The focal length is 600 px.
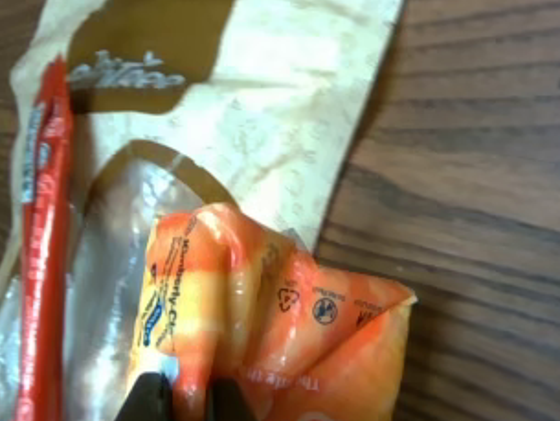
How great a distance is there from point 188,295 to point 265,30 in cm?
8.6

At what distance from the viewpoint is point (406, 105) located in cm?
14.9

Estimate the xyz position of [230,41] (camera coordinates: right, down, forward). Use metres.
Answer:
(-0.014, -0.046, 0.159)

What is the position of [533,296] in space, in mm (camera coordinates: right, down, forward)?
(51, 17, 131)

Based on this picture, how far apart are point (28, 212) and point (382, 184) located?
3.98 inches

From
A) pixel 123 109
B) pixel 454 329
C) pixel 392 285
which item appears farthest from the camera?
pixel 123 109

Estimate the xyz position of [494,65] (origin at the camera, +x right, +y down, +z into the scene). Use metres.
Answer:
(0.047, -0.032, 0.139)

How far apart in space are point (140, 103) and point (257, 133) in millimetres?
35

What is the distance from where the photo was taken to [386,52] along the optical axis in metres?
0.153

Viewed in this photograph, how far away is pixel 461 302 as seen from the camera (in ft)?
0.453

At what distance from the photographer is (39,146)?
16.7 centimetres

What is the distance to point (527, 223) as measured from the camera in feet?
0.434

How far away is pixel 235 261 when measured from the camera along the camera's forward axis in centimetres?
9.9

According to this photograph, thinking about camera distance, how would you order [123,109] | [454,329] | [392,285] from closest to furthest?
[392,285] < [454,329] < [123,109]

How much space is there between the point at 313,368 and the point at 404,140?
0.067m

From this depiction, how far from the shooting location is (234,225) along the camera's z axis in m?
0.102

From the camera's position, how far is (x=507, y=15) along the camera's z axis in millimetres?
139

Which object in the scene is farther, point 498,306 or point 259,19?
point 259,19

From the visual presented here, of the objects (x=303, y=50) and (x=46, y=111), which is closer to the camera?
(x=303, y=50)

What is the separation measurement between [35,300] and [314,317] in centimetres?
9.0

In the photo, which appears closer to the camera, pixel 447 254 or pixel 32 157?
pixel 447 254

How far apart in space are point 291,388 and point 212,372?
0.017 metres

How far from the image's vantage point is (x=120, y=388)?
153mm
